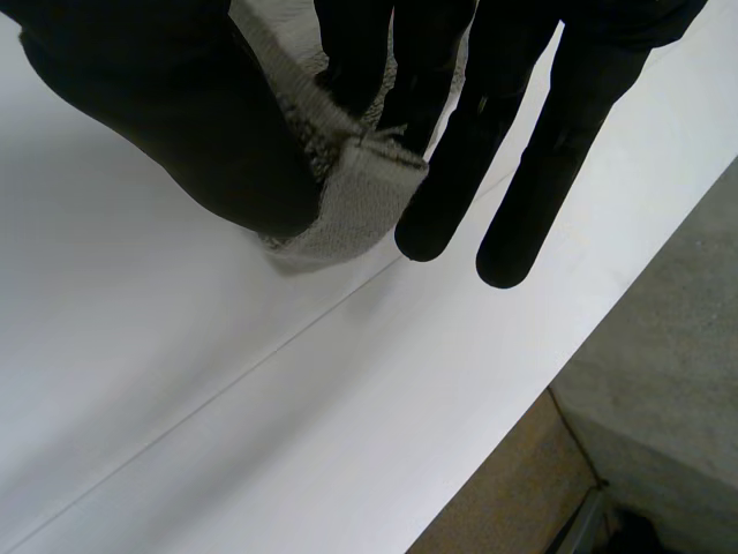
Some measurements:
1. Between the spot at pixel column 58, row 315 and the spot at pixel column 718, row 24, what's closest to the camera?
The spot at pixel column 58, row 315 is the nearer one.
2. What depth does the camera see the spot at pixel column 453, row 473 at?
Somewhere near 24.9cm.
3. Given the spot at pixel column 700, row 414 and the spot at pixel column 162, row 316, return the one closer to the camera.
The spot at pixel column 162, row 316 is nearer the lens.
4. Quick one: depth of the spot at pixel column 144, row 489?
Approximately 17.5cm.
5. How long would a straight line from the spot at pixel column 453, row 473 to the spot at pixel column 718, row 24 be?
Looks like 47.5cm.
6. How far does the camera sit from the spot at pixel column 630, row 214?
It's 33.5cm away.
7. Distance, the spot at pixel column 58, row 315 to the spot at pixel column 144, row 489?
Looks like 7.4cm.
